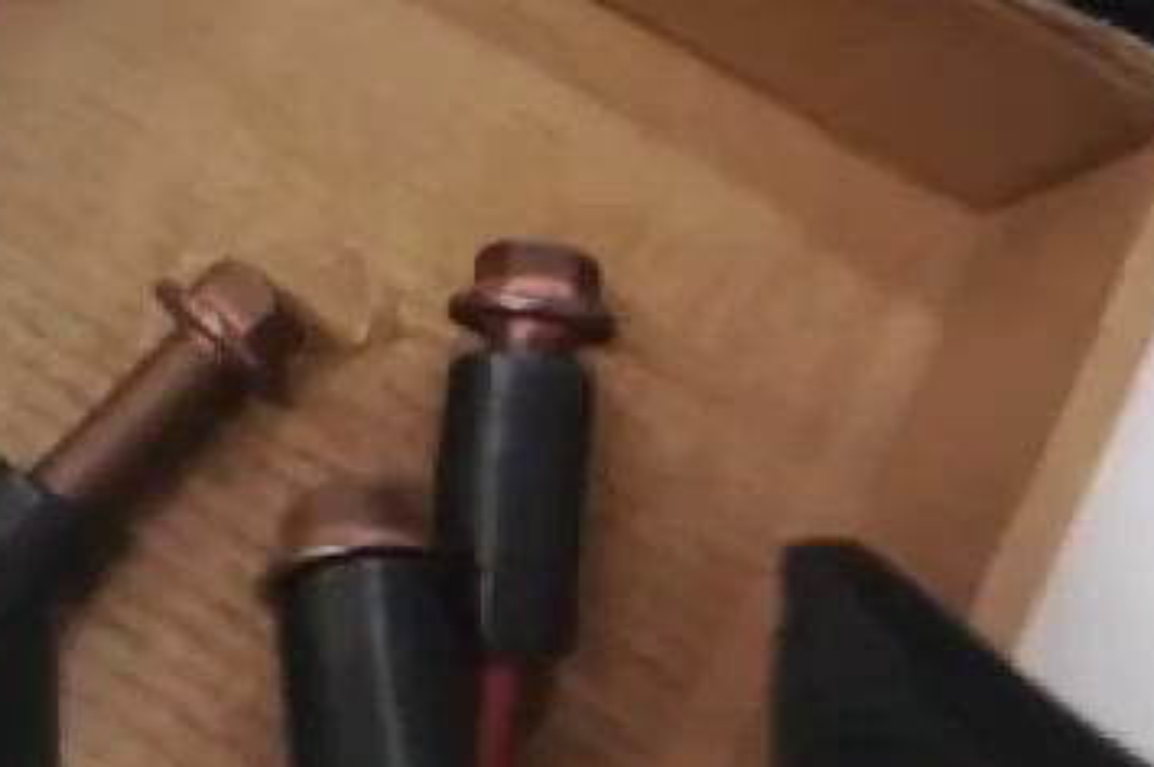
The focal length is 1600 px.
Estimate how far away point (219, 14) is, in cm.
22.7
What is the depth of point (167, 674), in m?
0.197
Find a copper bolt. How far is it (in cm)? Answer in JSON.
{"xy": [232, 342], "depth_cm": 19.6}
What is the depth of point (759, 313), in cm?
21.8
